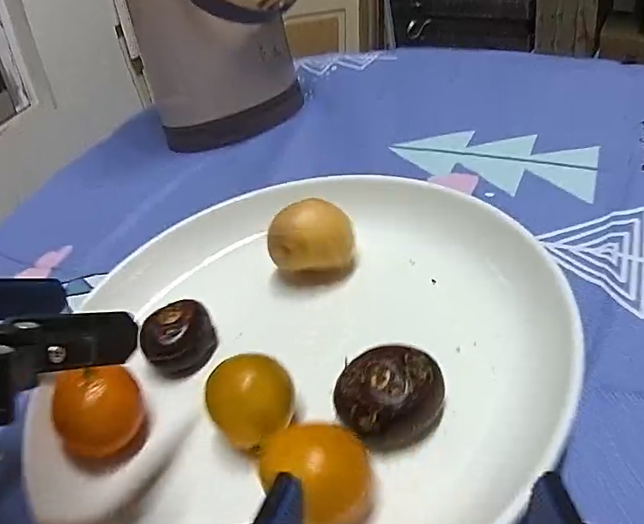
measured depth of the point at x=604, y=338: 219 mm
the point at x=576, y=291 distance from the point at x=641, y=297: 35 mm
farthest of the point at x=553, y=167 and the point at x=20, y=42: the point at x=20, y=42
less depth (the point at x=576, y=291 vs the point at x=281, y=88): the point at x=576, y=291
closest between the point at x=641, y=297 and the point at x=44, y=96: the point at x=641, y=297
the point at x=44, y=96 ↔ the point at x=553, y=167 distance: 1444 mm
